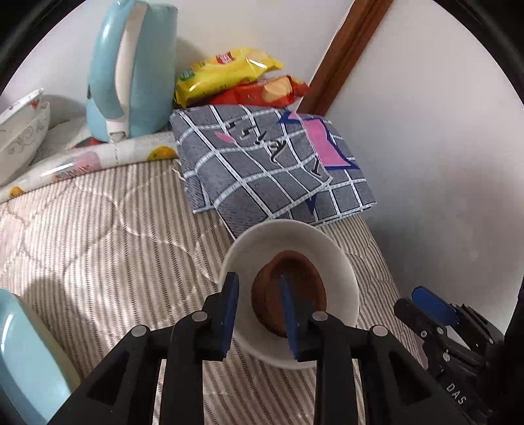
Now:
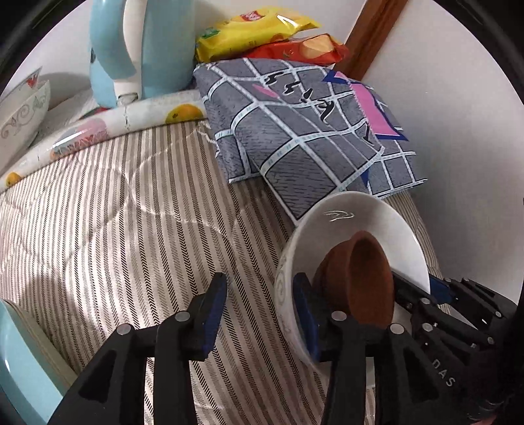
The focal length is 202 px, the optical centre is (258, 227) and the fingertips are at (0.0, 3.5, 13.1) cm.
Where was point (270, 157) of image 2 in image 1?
[220, 195]
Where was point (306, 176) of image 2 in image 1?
[245, 209]
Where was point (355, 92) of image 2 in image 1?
[306, 130]
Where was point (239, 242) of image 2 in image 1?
[199, 258]
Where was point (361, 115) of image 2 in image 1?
[311, 150]
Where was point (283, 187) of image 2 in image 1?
[228, 218]
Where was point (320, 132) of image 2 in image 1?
[264, 172]
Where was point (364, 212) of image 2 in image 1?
[290, 236]
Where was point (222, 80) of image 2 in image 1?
[190, 130]
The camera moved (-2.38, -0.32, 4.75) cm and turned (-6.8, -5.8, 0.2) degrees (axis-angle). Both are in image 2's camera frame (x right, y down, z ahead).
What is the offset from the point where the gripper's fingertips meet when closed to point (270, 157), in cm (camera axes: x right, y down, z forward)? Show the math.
Match in image 1: (220, 195)
Lens distortion: small
Without the rotation = (220, 195) rotated by (6.8, 5.8, -0.2) degrees = (240, 171)
Disparity in x = 240 − 270 = -30 px
Pixels from centre = 240 − 258 = -18 px
Depth = (focal length × move right − pixels from centre × move ahead) / disparity = (202 × (-2.38) − (-18) × 4.75) / (-30) = (-480.76 − (-85.5)) / (-30) = -395.26 / (-30) = 13.2 cm
Right of the camera ≈ 0.8 cm
Down from the camera ≈ -4.8 cm
From the fingertips = (right, down, depth) − fingertips = (0.8, -4.8, 13.2) − (0.0, 3.5, 13.1) = (0.8, -8.3, 0.1) cm
Between the fingers? no
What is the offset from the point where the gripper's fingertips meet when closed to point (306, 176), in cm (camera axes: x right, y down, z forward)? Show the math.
Match in image 1: (245, 209)
Lens distortion: small
Without the rotation = (245, 209) rotated by (6.8, 5.8, -0.2) degrees = (265, 184)
Disparity in x = 265 − 306 = -41 px
Pixels from centre = 265 − 258 = 7 px
Depth = (focal length × move right − pixels from centre × move ahead) / disparity = (202 × (-2.38) − 7 × 4.75) / (-41) = (-480.76 − 33.25) / (-41) = -514.01 / (-41) = 12.5 cm
Right of the camera ≈ 3.1 cm
Down from the camera ≈ -3.3 cm
From the fingertips = (right, down, depth) − fingertips = (3.1, -3.3, 12.5) − (0.0, 3.5, 13.1) = (3.1, -6.8, -0.6) cm
Between the fingers? no
